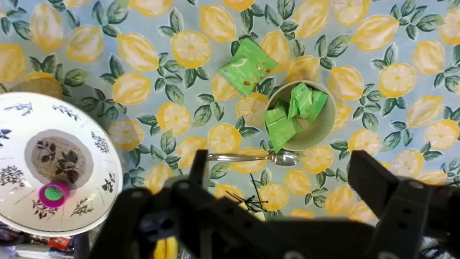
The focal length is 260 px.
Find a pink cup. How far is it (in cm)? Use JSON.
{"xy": [44, 198], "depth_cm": 59.7}
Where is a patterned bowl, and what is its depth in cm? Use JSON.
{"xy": [100, 169], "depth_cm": 61.0}
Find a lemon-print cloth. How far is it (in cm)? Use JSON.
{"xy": [387, 116], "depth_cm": 59.3}
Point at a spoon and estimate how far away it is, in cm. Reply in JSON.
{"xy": [257, 158], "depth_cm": 61.2}
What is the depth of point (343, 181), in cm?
64.6
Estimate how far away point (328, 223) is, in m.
0.096
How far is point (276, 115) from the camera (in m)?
0.526
